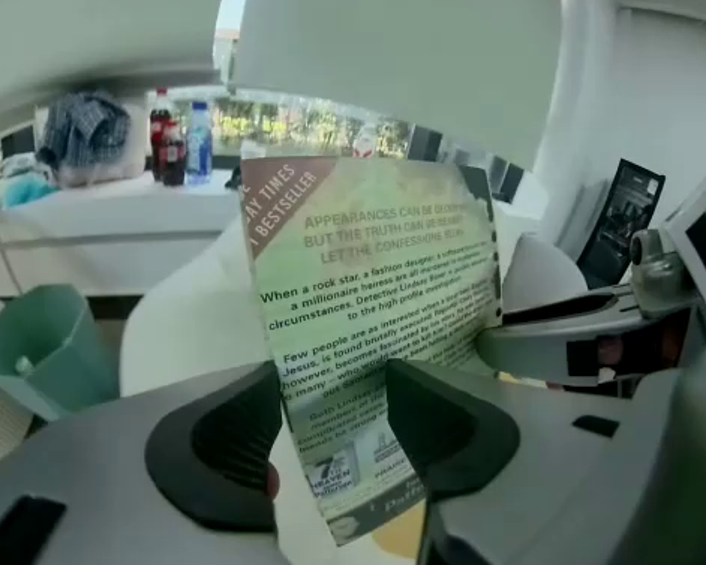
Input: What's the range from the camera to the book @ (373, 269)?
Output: Its depth is about 9.9 centimeters.
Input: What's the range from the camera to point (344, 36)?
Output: Its depth is about 42.7 centimeters.
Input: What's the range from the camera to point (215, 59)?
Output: Its depth is about 32.8 centimeters.
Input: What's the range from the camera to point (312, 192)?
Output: Its depth is about 8.5 centimeters.
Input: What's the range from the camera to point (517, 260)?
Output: Its depth is about 46.4 centimeters.
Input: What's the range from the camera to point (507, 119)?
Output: Its depth is about 84.4 centimeters.
